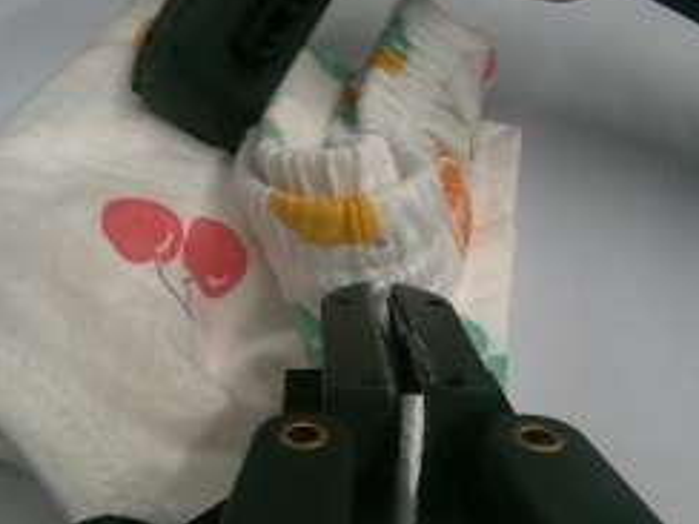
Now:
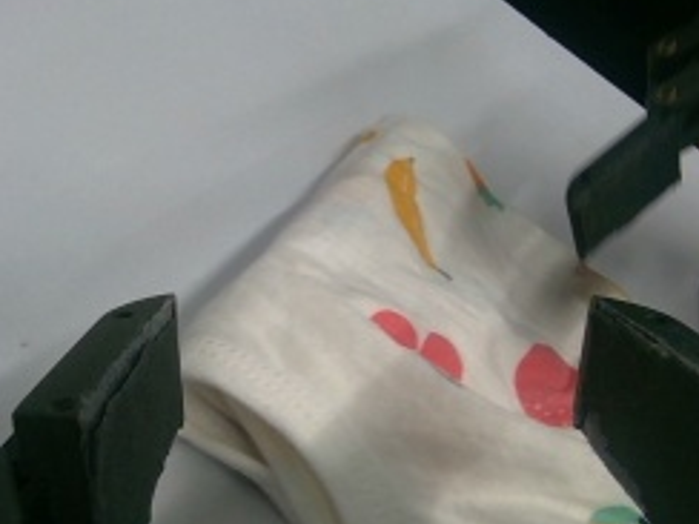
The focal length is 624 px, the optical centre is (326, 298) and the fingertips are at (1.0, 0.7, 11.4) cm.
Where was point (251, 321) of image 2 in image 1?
out of view
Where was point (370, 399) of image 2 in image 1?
[89, 328]
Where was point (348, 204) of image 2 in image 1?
[74, 89]
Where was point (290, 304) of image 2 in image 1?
out of view
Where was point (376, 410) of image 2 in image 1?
[98, 341]
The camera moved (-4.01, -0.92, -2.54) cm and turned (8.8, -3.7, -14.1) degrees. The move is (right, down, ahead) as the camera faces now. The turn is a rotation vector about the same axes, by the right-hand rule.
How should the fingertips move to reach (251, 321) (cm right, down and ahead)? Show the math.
Same point in image 1: out of view, so can't triangulate
Estimated depth ≈ 12.4 cm
Right of the camera = (x - centre x) × depth / focal length = (251 - 326) × 12.4 / 624 = -1.5 cm
Down from the camera = (y - centre y) × depth / focal length = (321 - 298) × 12.4 / 624 = 0.5 cm
Offset = (right, down, depth) - fingertips = (-1.5, 0.5, 12.4) - (1.0, 0.7, 11.4) = (-2.5, -0.2, 1.0) cm
Between the fingers? maybe
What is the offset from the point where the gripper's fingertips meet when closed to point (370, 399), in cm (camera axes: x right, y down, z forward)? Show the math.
Same point in image 1: (89, 328)
Lens distortion: small
With the camera's turn undone = (89, 328) rotated by (-8.8, 3.7, 14.1) degrees = (119, 369)
Disparity in x = 119 - 370 = -251 px
Pixels from centre = 119 - 326 = -207 px
Depth = (focal length × move right - pixels from centre × move ahead) / disparity = (624 × (-4.01) - (-207) × (-2.54)) / (-251) = (-2502.24 - 525.78) / (-251) = -3028.02 / (-251) = 12.1 cm
Right of the camera = (x - centre x) × depth / focal length = (370 - 326) × 12.1 / 624 = 0.9 cm
Down from the camera = (y - centre y) × depth / focal length = (399 - 298) × 12.1 / 624 = 2.0 cm
Offset = (right, down, depth) - fingertips = (0.9, 2.0, 12.1) - (1.0, 0.7, 11.4) = (-0.1, 1.3, 0.7) cm
Between the fingers? maybe
